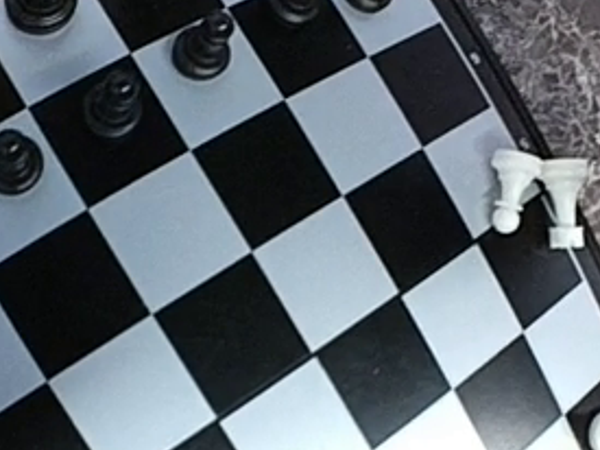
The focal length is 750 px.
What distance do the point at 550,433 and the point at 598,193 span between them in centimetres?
9.6

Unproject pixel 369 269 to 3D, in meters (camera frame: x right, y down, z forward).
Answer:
(0.020, 0.012, 0.210)

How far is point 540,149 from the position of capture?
0.789 ft

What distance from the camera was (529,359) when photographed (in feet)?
0.738

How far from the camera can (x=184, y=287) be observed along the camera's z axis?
0.627ft

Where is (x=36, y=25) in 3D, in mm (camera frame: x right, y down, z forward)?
(-68, -54, 185)

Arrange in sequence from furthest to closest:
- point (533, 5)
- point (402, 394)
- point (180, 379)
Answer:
point (533, 5), point (402, 394), point (180, 379)

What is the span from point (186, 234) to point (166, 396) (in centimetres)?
4.2

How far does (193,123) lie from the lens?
199mm

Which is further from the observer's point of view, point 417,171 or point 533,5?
point 533,5

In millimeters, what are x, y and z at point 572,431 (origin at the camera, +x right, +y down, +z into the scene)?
(90, 65, 227)

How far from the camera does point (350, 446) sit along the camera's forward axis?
0.199 metres

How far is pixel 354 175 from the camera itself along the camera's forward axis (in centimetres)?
21.4

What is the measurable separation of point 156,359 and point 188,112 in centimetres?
6.6

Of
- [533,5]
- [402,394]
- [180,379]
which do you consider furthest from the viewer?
[533,5]

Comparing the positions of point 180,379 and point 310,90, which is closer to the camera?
point 180,379

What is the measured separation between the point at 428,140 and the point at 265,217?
0.191ft

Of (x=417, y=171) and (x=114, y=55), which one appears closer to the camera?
(x=114, y=55)

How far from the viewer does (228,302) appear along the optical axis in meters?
0.194

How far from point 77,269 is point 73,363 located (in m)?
0.024

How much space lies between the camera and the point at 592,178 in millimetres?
268

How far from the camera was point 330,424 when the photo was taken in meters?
0.198

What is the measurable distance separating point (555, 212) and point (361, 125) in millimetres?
71
